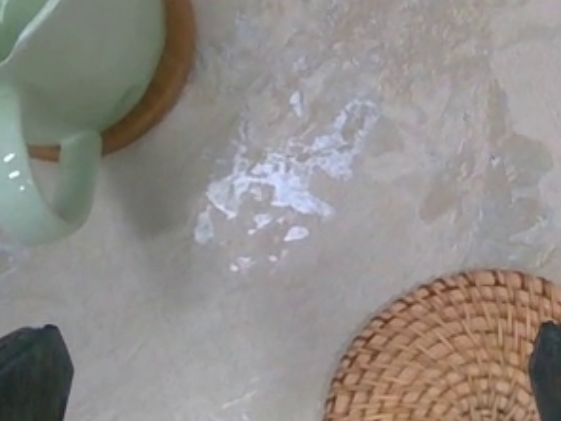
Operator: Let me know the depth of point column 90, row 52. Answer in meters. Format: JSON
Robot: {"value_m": 0.232}
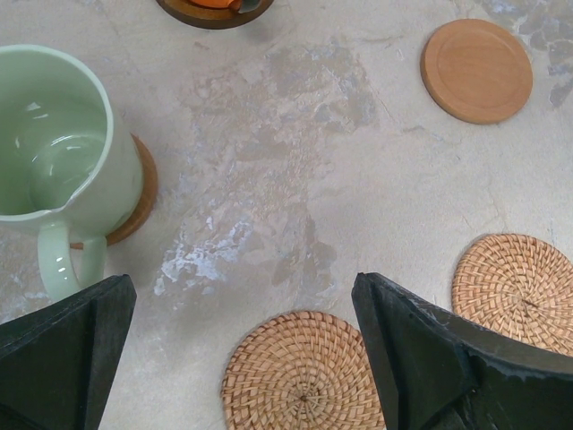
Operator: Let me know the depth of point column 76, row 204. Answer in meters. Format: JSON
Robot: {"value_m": 0.170}
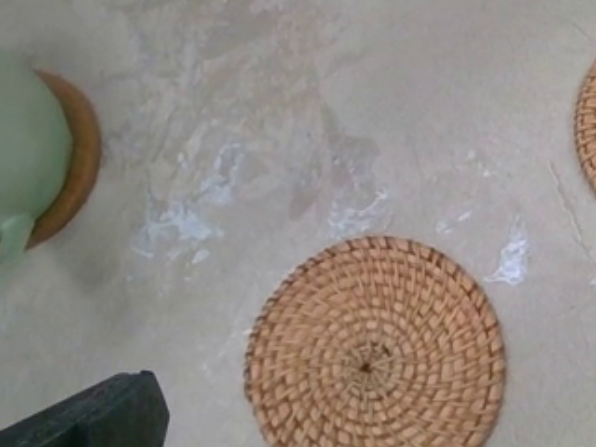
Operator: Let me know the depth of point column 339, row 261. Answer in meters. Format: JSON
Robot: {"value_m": 0.340}
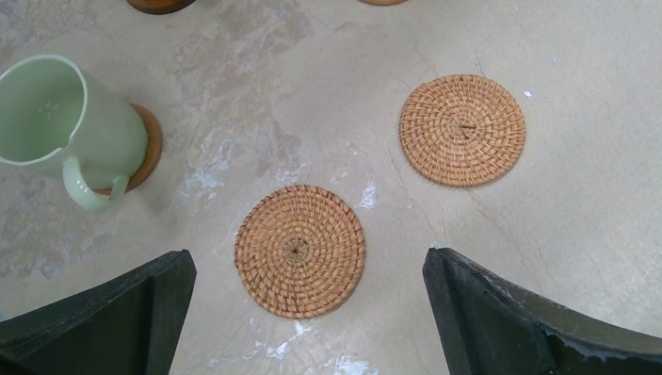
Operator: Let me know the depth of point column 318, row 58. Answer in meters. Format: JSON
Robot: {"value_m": 0.370}
